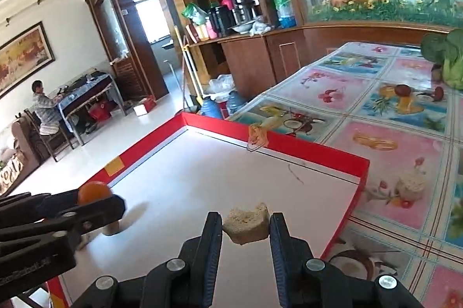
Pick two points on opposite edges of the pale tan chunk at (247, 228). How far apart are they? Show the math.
Physical span ≈ 1.8 cm
Opposite edges: (243, 209), (250, 242)
Span in the image = √((250 − 243)² + (242 − 209)²) = 34 px
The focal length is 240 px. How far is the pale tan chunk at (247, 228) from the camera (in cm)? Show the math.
Depth = focal length × physical span ÷ span in the image = 240 × 1.8 ÷ 34 = 12.7 cm
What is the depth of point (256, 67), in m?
1.493
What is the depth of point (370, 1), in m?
0.929
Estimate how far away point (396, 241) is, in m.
0.141
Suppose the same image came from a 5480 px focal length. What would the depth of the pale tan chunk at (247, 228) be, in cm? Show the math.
Depth = focal length × physical span ÷ span in the image = 5480 × 1.8 ÷ 34 = 290.1 cm
